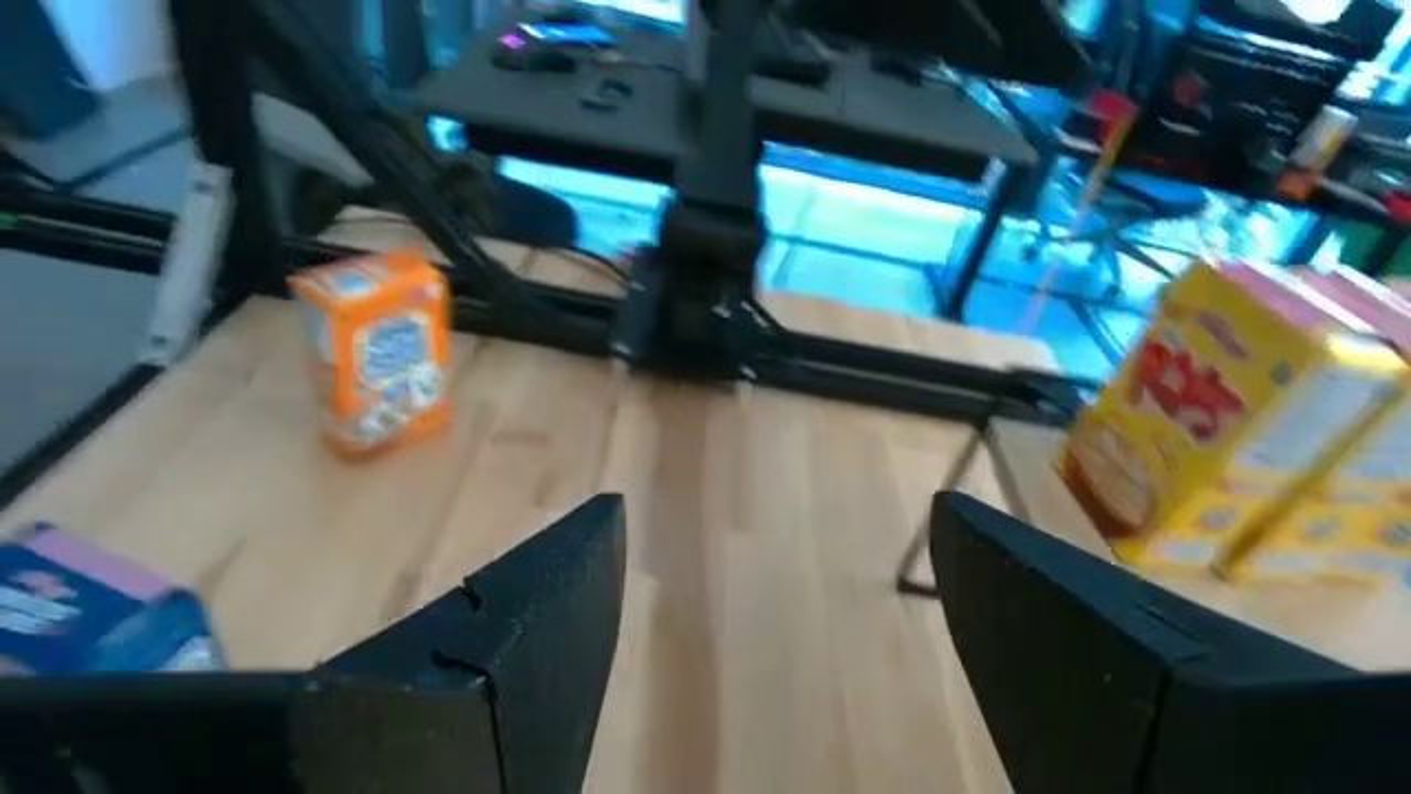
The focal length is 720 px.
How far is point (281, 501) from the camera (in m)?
0.434
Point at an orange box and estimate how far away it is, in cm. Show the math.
Pixel: (375, 298)
Edge pixels: (313, 368), (448, 337)
Size in pixels = √((448 − 313)² + (368 − 337)²) = 139 px
True size ≈ 8.1 cm
Distance = focal length × true size ÷ size in pixels = 720 × 8.1 ÷ 139 = 42.0 cm
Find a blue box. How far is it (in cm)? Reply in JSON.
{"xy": [95, 616], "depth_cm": 23.2}
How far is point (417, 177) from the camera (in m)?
0.539
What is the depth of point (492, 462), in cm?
49.7
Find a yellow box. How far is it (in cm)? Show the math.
Pixel: (1257, 373)
Edge pixels: (1102, 530), (1320, 296)
Size in pixels = √((1320 − 1102)² + (530 − 296)²) = 320 px
True size ≈ 12.7 cm
Distance = focal length × true size ÷ size in pixels = 720 × 12.7 ÷ 320 = 28.6 cm
